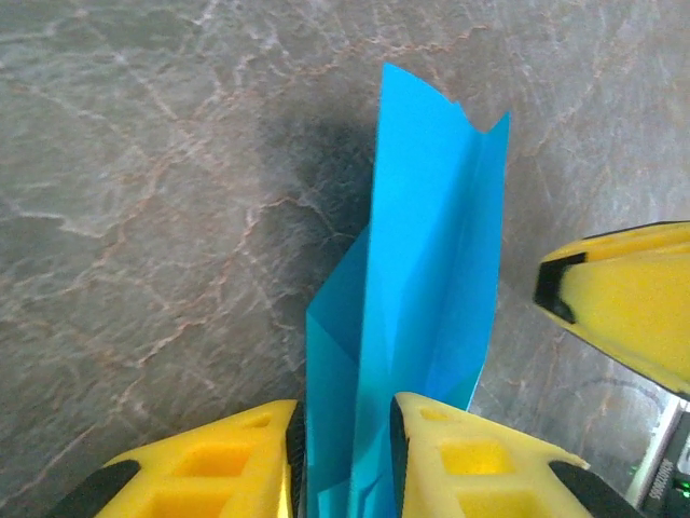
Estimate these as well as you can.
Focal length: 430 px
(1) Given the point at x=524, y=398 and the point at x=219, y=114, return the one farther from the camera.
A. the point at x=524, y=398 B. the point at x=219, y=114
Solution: A.
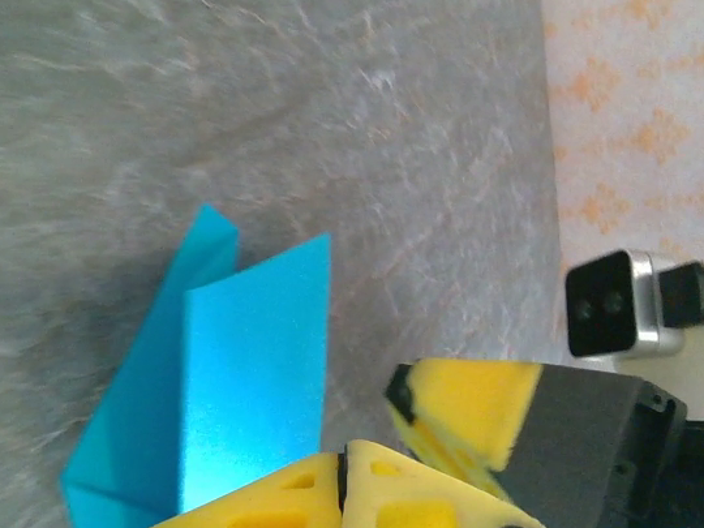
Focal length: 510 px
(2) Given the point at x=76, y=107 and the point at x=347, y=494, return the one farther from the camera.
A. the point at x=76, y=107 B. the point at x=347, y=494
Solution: A.
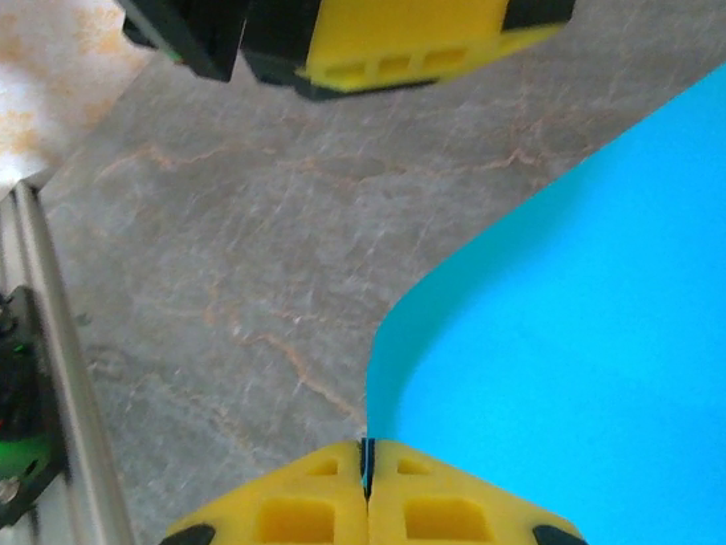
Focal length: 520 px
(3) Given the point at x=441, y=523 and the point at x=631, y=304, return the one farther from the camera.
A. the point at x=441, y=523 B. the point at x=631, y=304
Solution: B.
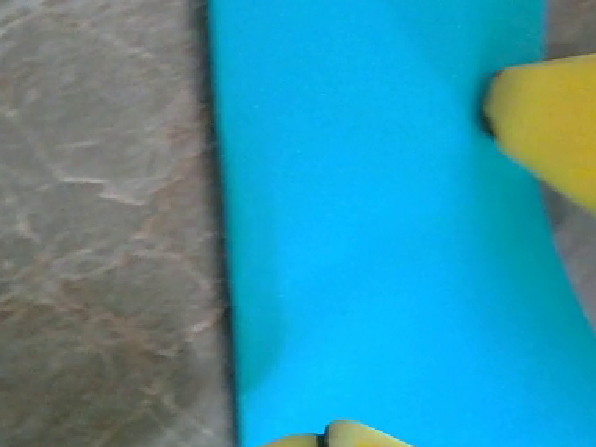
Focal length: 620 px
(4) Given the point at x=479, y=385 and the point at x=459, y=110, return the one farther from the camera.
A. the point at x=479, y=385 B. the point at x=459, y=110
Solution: A.
